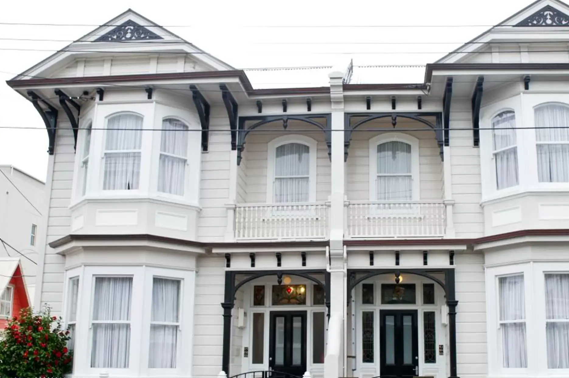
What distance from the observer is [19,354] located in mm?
14102

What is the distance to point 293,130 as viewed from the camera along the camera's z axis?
17.4 metres

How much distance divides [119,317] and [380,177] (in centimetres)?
677

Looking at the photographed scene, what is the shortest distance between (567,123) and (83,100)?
36.1ft

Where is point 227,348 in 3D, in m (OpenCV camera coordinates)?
(-1.25, 3.51, 15.48)

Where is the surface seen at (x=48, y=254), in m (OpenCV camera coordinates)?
(-5.51, 1.54, 16.88)

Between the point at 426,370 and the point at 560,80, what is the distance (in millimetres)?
7102

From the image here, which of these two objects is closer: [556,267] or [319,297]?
[556,267]

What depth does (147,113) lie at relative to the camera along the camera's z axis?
1619cm

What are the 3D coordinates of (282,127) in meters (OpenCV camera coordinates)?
(-0.03, -1.49, 17.46)

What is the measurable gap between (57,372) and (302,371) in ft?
17.7

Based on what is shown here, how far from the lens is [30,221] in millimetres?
40977

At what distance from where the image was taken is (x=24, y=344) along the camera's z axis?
14.3m

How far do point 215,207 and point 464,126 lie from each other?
6033 mm

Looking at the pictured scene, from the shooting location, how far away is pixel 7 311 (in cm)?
3082

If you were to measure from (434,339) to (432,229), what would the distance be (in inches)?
105

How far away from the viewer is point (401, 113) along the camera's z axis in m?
16.3

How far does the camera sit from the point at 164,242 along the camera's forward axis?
15.4 meters

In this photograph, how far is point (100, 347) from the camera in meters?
15.1
